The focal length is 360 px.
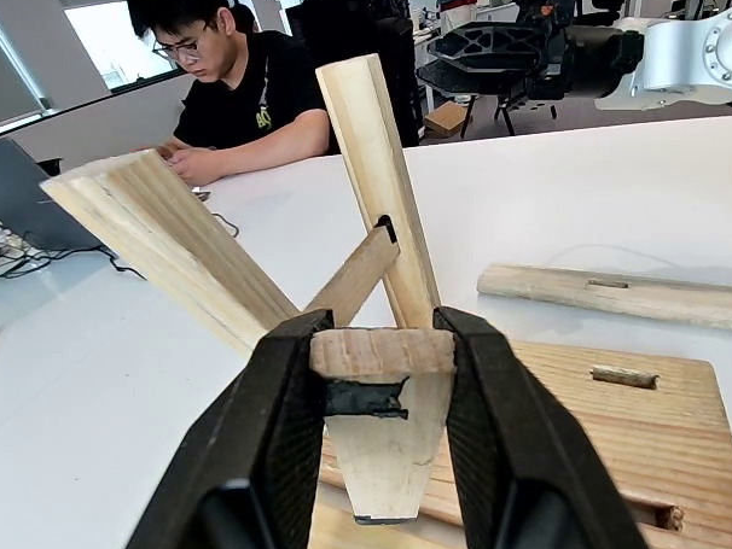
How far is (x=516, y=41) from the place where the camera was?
26.0cm

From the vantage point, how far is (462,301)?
14.19 inches

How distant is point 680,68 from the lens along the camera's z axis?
0.255 meters

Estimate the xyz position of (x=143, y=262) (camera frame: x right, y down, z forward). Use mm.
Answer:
(-74, -4, 125)

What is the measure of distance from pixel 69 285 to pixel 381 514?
0.742 meters

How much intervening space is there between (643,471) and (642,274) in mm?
206

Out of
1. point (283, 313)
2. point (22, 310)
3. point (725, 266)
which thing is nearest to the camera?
point (283, 313)

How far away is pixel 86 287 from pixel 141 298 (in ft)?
0.530

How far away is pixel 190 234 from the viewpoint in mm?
120

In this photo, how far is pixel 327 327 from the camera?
3.72 inches

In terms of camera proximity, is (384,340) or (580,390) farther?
(580,390)

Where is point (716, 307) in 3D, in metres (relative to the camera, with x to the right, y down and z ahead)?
(0.260, 0.024, 0.264)

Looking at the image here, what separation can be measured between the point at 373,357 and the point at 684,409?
233 mm

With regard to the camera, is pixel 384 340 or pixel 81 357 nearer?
pixel 384 340

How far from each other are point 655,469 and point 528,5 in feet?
1.011

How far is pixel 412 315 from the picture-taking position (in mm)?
270

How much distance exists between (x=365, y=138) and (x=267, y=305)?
0.129 m

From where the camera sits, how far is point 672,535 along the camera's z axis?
6.30 inches

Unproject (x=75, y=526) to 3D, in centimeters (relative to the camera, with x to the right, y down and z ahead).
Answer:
(-21.7, 18.8, 26.5)

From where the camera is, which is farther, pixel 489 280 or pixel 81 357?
pixel 81 357

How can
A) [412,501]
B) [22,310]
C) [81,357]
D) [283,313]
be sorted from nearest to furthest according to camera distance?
[412,501]
[283,313]
[81,357]
[22,310]

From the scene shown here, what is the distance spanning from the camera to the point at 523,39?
26.0 centimetres

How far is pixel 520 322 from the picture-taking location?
0.319 m
